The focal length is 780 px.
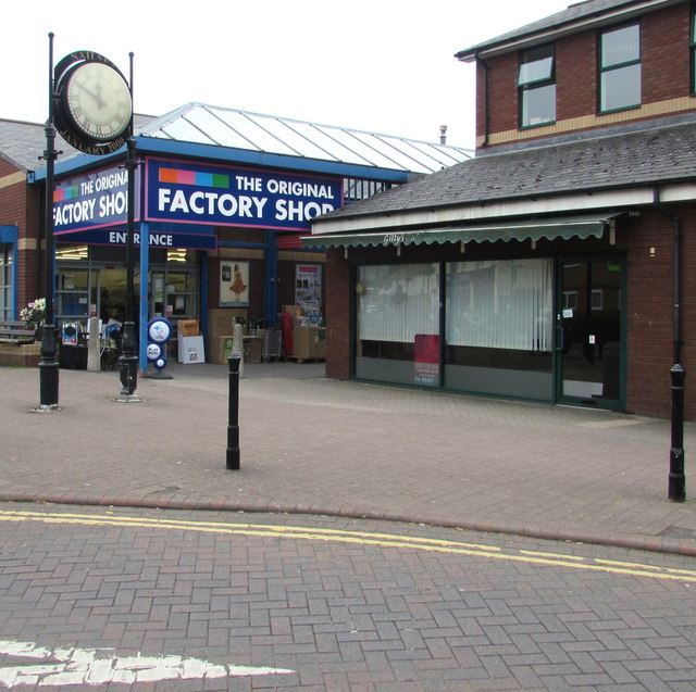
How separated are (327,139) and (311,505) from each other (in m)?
14.7

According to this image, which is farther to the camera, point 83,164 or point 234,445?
point 83,164

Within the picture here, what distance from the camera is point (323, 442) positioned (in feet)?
31.2

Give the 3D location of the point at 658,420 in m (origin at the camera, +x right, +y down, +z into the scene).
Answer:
(4.54, 1.10, 11.44)

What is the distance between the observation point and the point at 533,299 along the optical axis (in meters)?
13.0

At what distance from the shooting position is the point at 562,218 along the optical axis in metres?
12.0

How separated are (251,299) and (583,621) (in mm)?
19129

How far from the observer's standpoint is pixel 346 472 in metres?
7.95

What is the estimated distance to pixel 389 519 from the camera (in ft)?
21.1

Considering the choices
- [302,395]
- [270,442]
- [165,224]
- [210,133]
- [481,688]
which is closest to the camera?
[481,688]

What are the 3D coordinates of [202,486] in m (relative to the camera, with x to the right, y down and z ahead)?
(-1.35, 1.31, 7.28)

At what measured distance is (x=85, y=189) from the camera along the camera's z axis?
18.0 metres

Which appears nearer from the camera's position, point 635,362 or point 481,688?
point 481,688

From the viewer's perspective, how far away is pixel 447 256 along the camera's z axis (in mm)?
14219

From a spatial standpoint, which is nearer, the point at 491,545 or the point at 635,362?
the point at 491,545

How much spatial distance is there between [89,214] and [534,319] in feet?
34.5

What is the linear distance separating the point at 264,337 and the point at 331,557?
15.6m

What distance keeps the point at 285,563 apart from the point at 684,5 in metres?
12.8

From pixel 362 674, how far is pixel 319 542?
206cm

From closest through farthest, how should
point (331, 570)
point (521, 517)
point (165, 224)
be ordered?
1. point (331, 570)
2. point (521, 517)
3. point (165, 224)

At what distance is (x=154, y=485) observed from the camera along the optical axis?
23.9 feet

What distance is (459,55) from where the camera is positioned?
17.1 metres

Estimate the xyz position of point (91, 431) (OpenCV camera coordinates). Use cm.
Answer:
(-326, 109, 994)
